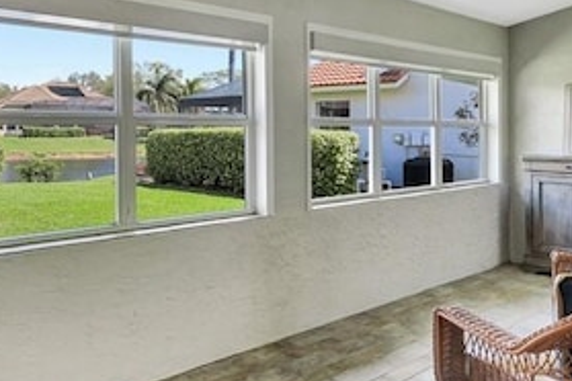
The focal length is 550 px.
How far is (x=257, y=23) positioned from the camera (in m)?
3.35

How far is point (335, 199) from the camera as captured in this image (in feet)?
13.8

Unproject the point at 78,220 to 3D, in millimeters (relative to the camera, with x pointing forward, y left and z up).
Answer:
(2695, 1067, -160)

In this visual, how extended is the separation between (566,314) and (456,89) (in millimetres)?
3851

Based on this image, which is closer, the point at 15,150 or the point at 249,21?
the point at 15,150

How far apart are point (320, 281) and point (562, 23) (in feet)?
11.9

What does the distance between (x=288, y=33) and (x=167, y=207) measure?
140 cm

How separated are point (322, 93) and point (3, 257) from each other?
2580mm

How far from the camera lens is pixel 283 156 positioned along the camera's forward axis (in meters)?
3.63

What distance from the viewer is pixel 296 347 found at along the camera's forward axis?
11.9 ft

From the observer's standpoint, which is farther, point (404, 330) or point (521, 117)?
point (521, 117)

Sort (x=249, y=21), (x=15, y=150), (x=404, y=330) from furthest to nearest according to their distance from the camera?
(x=404, y=330)
(x=249, y=21)
(x=15, y=150)

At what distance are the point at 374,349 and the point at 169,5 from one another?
2.41 meters

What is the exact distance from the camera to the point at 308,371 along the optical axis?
331 cm

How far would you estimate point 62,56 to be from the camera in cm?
252

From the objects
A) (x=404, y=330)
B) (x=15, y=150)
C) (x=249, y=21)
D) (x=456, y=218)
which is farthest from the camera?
(x=456, y=218)

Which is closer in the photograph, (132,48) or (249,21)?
(132,48)

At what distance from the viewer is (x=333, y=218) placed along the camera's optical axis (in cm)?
405

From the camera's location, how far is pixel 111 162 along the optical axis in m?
2.81

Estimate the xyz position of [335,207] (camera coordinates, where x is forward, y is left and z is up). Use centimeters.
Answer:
(407, -29, -10)

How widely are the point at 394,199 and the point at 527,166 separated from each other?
1.85m

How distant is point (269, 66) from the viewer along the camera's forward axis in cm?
346

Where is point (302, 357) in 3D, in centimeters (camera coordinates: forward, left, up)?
(349, -5, -97)
